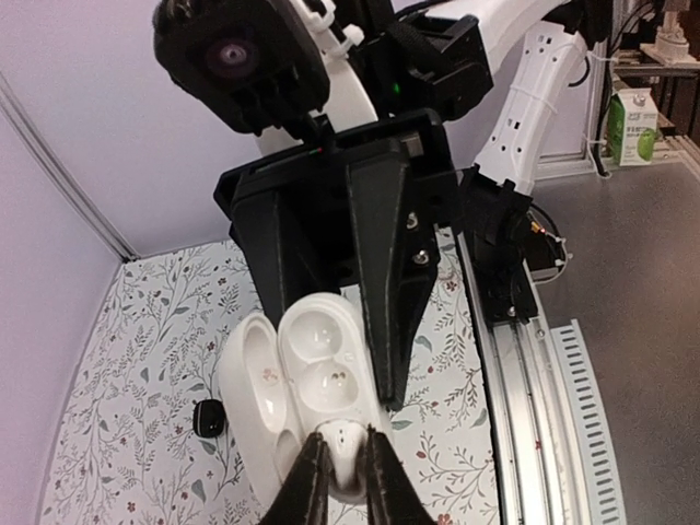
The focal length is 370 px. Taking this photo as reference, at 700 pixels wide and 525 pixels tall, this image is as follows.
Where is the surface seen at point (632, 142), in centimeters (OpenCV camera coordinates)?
(49.6, -19.9, 49.6)

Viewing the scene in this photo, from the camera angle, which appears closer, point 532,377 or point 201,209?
point 532,377

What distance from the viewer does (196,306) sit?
59.7cm

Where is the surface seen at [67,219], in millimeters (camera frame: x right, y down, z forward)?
(-595, -81, 639)

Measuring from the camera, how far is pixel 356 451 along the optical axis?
0.287 feet

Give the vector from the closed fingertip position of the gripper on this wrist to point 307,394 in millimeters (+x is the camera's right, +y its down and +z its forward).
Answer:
(-11, -15, 3)

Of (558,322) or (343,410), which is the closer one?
(343,410)

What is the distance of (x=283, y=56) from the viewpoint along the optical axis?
0.089 meters

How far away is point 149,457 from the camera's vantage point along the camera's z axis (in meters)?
0.428

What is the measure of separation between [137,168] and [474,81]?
0.643 m

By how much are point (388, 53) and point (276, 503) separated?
0.220m

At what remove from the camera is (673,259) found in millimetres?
399

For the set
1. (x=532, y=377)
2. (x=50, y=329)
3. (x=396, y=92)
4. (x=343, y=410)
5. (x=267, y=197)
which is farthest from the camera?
(x=50, y=329)

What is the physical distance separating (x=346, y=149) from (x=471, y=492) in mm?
357

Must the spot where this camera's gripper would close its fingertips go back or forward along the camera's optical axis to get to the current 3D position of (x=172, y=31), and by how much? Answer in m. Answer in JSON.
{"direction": "back", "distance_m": 0.021}

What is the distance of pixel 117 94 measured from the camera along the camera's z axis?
51.2cm

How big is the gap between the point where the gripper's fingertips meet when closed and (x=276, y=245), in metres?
0.068

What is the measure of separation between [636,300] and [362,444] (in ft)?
1.573

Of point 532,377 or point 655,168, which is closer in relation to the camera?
point 532,377

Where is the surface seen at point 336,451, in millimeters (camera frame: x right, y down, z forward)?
(-3, 49, 87)

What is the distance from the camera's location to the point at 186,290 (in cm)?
62.9

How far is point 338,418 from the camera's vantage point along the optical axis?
0.306ft

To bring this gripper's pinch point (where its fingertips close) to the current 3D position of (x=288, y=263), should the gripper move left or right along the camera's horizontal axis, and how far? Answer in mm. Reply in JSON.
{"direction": "left", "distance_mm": 20}

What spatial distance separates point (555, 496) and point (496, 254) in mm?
289

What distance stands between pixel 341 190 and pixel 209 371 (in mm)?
458

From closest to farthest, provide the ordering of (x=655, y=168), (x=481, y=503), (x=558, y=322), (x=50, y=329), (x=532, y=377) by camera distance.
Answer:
(x=481, y=503) → (x=532, y=377) → (x=558, y=322) → (x=655, y=168) → (x=50, y=329)

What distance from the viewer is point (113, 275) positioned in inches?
29.18
